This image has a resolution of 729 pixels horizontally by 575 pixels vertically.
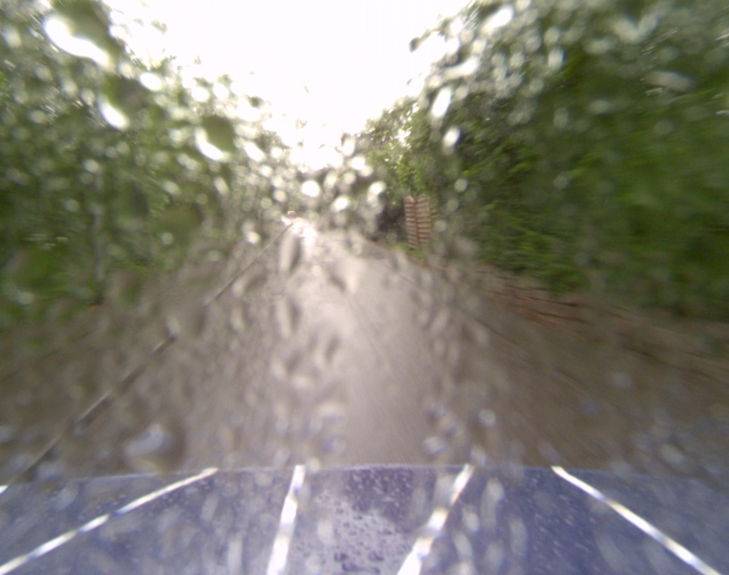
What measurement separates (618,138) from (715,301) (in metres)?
2.17

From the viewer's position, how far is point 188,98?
15222 mm

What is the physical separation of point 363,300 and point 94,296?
4.77 meters

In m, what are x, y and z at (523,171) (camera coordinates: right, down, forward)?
(1.97, -1.51, 6.54)

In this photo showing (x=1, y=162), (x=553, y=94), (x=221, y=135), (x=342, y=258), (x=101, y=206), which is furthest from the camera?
(x=342, y=258)

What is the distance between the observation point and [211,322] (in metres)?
7.74

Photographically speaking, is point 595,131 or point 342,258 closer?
point 595,131

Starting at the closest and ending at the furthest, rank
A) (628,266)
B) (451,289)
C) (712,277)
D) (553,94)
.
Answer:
1. (712,277)
2. (628,266)
3. (553,94)
4. (451,289)

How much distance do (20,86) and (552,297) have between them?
751 cm

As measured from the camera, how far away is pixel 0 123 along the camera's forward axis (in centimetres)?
597

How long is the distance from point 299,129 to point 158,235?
16537 mm

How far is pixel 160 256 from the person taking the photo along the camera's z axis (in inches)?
460

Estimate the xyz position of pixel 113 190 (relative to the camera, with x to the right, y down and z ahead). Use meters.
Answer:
(-5.04, -1.91, 9.24)

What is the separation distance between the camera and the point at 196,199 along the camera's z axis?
17.6 m

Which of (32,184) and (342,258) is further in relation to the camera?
(342,258)

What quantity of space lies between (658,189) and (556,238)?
4.68ft

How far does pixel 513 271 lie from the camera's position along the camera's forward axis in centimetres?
785

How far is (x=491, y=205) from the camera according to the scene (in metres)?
9.43

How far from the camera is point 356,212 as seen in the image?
33.9 m

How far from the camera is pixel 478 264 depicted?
920 cm

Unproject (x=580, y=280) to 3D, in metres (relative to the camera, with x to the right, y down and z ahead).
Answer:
(2.38, -0.12, 6.10)

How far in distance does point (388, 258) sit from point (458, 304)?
27.8 feet

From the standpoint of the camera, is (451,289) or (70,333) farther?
(451,289)
